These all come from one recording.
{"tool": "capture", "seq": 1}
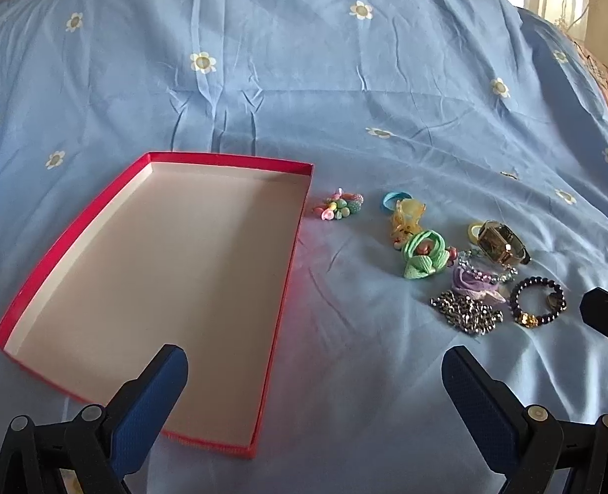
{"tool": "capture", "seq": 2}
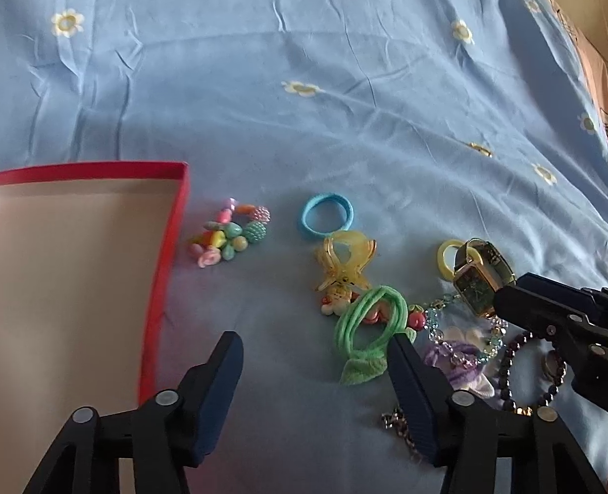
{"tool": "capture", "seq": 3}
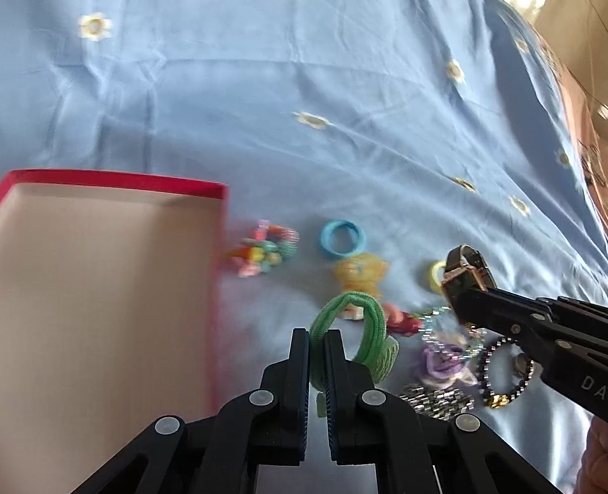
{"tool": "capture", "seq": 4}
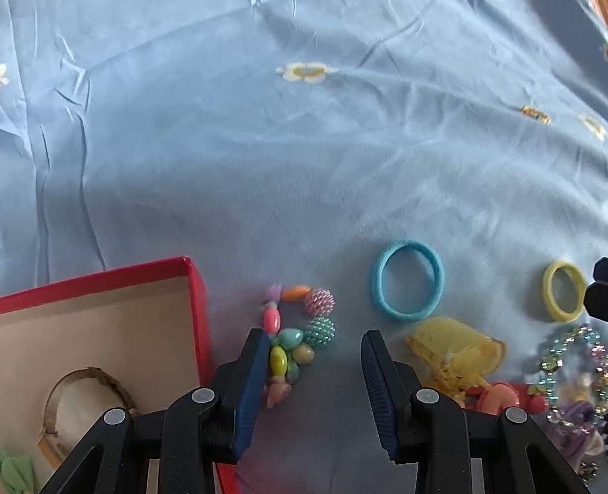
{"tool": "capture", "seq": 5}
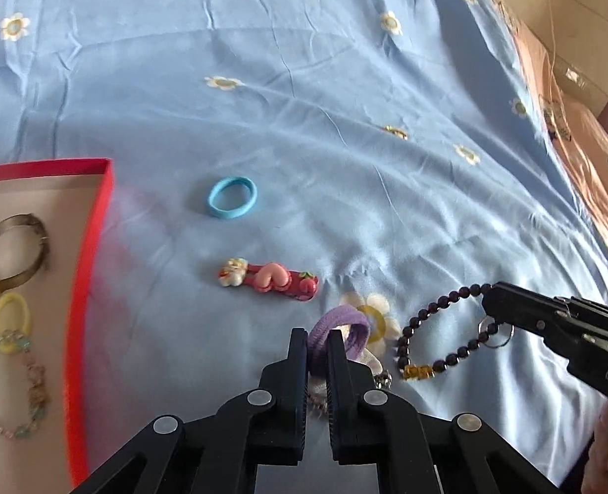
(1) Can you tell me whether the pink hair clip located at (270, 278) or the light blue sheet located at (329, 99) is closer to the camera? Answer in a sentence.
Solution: Weighing the pink hair clip located at (270, 278) against the light blue sheet located at (329, 99) for camera distance, the nearer is the pink hair clip.
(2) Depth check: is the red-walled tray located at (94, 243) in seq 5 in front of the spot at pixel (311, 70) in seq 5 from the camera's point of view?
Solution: yes
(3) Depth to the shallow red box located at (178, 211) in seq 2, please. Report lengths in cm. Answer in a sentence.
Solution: The camera sees the shallow red box located at (178, 211) in seq 2 at a depth of 17.5 centimetres.
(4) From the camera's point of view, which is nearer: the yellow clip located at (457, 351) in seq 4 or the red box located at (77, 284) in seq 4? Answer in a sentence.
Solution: Comparing the yellow clip located at (457, 351) in seq 4 and the red box located at (77, 284) in seq 4, the smaller distance from the camera belongs to the yellow clip.
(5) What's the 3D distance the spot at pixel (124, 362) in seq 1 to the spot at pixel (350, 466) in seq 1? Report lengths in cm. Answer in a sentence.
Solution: The spot at pixel (124, 362) in seq 1 and the spot at pixel (350, 466) in seq 1 sit about 15.5 centimetres from each other.
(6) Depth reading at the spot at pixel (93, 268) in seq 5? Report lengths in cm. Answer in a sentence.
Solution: The scene depth at the spot at pixel (93, 268) in seq 5 is 15.9 centimetres.
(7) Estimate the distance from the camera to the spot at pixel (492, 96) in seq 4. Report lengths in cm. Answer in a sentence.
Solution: The range from the camera to the spot at pixel (492, 96) in seq 4 is 21.8 centimetres.
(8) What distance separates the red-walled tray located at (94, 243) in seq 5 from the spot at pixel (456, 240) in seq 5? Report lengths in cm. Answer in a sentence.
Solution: Measured point to point, the red-walled tray located at (94, 243) in seq 5 and the spot at pixel (456, 240) in seq 5 are 28.8 centimetres apart.
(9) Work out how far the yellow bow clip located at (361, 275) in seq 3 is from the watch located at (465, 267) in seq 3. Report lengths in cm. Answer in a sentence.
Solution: The distance of the yellow bow clip located at (361, 275) in seq 3 from the watch located at (465, 267) in seq 3 is about 7.0 centimetres.
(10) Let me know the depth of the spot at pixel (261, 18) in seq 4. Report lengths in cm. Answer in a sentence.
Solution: The camera is separated from the spot at pixel (261, 18) in seq 4 by 23.9 centimetres.
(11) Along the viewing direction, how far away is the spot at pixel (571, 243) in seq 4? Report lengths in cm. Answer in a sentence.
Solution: The spot at pixel (571, 243) in seq 4 sits 14.0 centimetres from the camera.
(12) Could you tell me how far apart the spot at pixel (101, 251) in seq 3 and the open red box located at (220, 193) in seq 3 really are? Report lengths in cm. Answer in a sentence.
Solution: The Euclidean distance from the spot at pixel (101, 251) in seq 3 to the open red box located at (220, 193) in seq 3 measures 10.1 centimetres.
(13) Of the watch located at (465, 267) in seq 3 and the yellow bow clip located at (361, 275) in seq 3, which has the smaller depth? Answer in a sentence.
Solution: Measured from the camera, the closer of the watch located at (465, 267) in seq 3 and the yellow bow clip located at (361, 275) in seq 3 is the watch.
